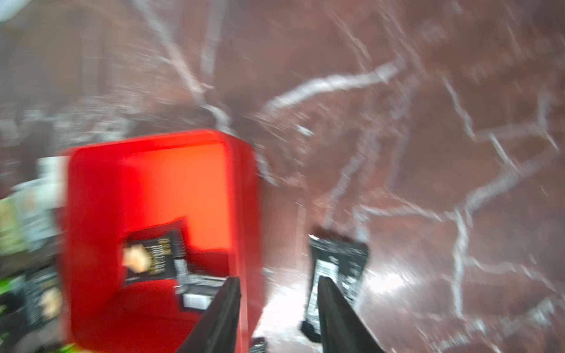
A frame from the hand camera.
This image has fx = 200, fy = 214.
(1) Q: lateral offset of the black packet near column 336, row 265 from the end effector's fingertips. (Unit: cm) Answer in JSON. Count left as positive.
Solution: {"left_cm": -5.1}
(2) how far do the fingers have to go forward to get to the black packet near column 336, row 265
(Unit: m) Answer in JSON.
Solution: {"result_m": 0.062}
